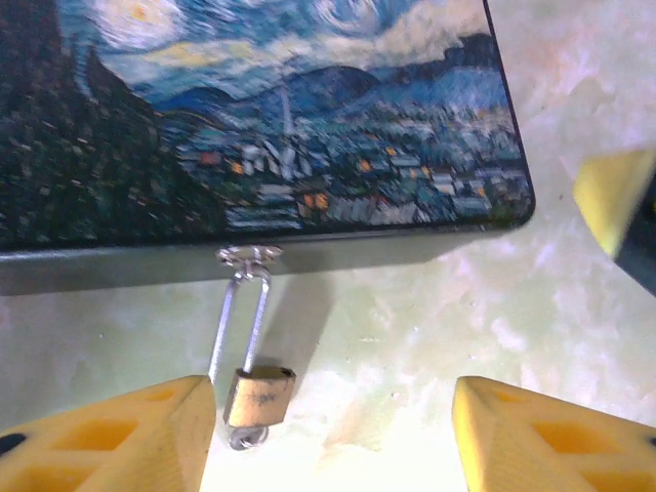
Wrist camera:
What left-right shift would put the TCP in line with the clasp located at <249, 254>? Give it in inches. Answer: 1.2 inches to the left
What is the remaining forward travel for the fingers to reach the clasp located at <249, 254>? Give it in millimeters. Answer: ~57 millimeters
